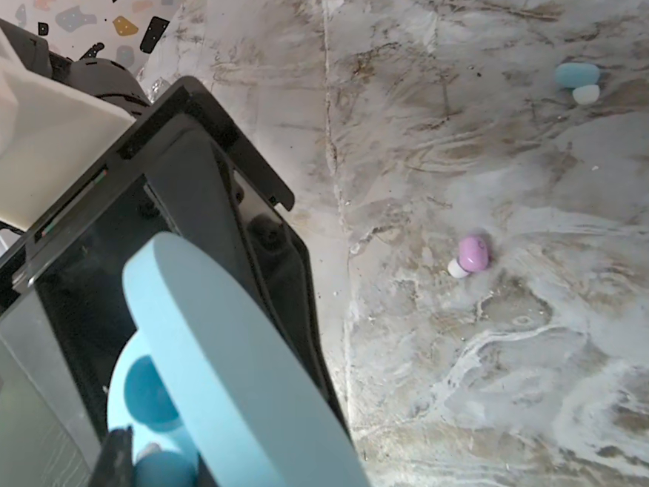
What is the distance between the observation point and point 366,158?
425 millimetres

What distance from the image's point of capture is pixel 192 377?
3.07 inches

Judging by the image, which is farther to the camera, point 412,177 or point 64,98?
point 412,177

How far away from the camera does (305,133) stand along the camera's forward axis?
46.5 centimetres

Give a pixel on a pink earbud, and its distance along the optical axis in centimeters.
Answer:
(470, 254), 35.7 centimeters

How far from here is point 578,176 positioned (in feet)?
1.142

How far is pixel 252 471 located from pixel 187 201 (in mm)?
71

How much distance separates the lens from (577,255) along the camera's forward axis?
34.0cm

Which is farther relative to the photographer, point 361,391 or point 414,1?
point 414,1

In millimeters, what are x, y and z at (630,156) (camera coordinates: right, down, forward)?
(162, -49, 338)

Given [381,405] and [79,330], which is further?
[381,405]

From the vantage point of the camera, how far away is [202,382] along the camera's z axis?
0.254ft

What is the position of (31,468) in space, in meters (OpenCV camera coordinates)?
(-0.354, 0.264, 0.573)

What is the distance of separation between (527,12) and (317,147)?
17.4cm

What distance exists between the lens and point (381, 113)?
42.7cm

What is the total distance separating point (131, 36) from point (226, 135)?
25.73 inches

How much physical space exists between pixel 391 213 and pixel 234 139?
0.263 metres

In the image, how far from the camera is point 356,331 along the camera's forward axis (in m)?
0.398
